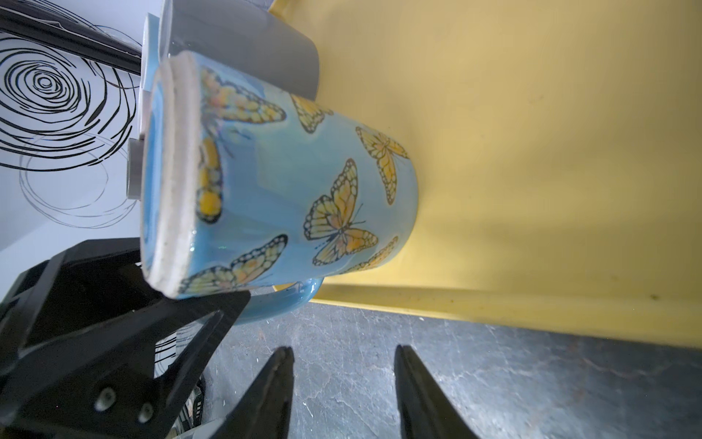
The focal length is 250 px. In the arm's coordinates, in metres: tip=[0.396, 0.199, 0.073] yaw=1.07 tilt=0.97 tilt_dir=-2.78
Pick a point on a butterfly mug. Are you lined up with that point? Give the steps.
Butterfly mug: pixel (279, 191)
Where the gripper would land if it went straight down: (423, 322)
Error right in the image ≈ 0.003 m
Error up in the image ≈ 0.057 m
Image right, in the arm's axes = (cos(yaw), sin(yaw)) = (cos(1.07), sin(1.07)) = (0.480, 0.877)
Image up, in the arm's axes = (-sin(yaw), cos(yaw)) = (-0.877, 0.480)
Move = error right × image right + error up × image up = 0.003 × (0.480, 0.877) + 0.057 × (-0.877, 0.480) = (-0.049, 0.030) m
Target = tip + move = (0.396, 0.199) + (-0.049, 0.030) = (0.347, 0.229) m
Distance to move = √((-0.049)² + 0.030²) = 0.057 m
Lined up (within 0.02 m)? 0.057 ≥ 0.02, so no
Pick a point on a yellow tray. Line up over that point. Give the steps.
Yellow tray: pixel (539, 102)
Where the gripper would land if it went straight down: (423, 322)
Error right in the image ≈ 0.060 m
Error up in the image ≈ 0.093 m
Image right, in the arm's axes = (cos(yaw), sin(yaw)) = (cos(1.07), sin(1.07)) = (0.480, 0.877)
Image up, in the arm's axes = (-sin(yaw), cos(yaw)) = (-0.877, 0.480)
Move = error right × image right + error up × image up = 0.060 × (0.480, 0.877) + 0.093 × (-0.877, 0.480) = (-0.053, 0.097) m
Target = tip + move = (0.396, 0.199) + (-0.053, 0.097) = (0.343, 0.296) m
Distance to move = √((-0.053)² + 0.097²) = 0.111 m
Lined up before moving (within 0.02 m)? 0.111 ≥ 0.02, so no
